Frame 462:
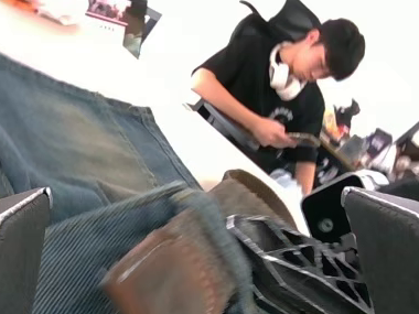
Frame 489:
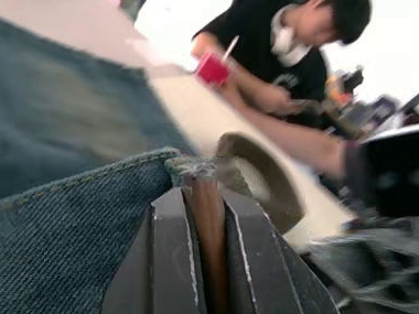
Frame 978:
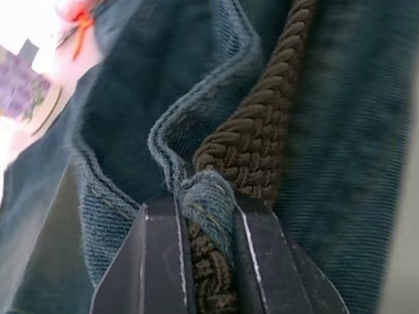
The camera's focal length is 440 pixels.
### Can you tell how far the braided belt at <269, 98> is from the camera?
11.9cm

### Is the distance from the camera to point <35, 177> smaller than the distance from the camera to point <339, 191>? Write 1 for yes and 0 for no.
0

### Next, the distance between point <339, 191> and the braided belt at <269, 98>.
3.1cm

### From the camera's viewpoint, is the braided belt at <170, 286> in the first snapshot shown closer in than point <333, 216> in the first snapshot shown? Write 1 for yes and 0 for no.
1

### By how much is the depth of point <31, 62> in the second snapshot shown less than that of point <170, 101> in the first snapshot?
33.8cm

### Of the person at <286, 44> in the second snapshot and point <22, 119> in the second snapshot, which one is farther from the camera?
the person at <286, 44> in the second snapshot

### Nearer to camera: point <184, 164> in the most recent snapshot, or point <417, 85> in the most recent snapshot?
point <184, 164> in the most recent snapshot

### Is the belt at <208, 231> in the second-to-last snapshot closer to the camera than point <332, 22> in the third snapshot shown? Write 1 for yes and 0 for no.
1

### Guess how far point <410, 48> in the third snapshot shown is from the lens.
13.8cm

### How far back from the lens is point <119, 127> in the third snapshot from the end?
45.6cm

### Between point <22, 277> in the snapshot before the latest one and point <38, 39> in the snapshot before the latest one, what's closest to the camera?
point <22, 277> in the snapshot before the latest one

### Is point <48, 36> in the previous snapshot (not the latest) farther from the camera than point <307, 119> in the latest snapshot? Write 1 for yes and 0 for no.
1

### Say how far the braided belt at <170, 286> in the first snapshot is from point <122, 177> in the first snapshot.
23.0cm

